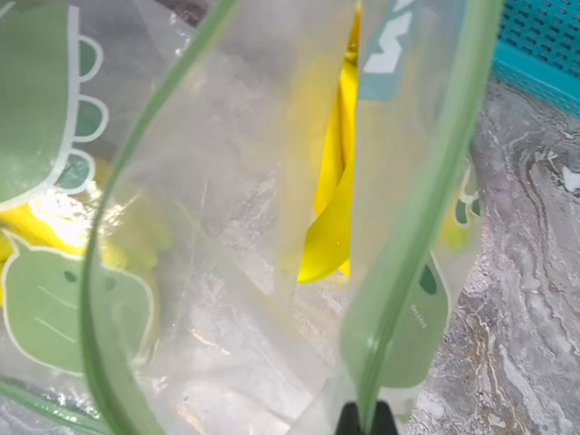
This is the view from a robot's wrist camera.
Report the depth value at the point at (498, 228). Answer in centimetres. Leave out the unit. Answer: 34.6
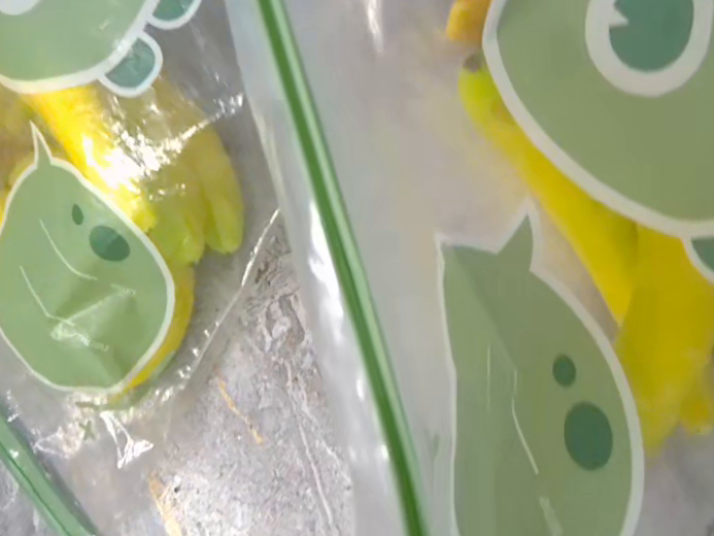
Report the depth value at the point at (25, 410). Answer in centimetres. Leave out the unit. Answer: 38.5
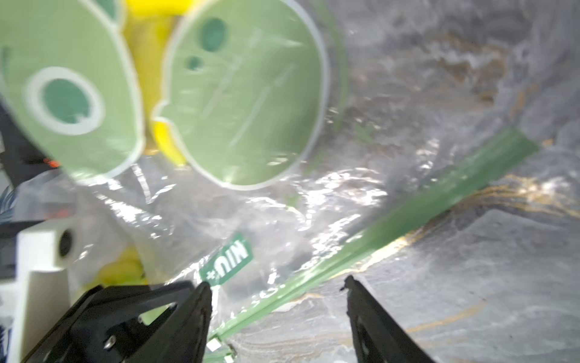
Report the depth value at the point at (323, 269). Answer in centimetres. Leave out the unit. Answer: 14.9
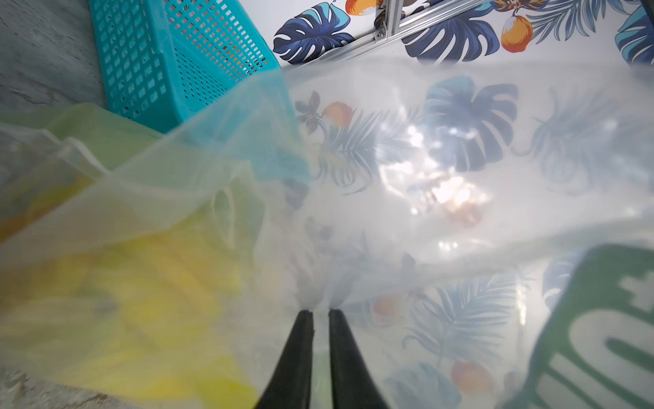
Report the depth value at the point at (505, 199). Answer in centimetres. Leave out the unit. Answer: 57.8
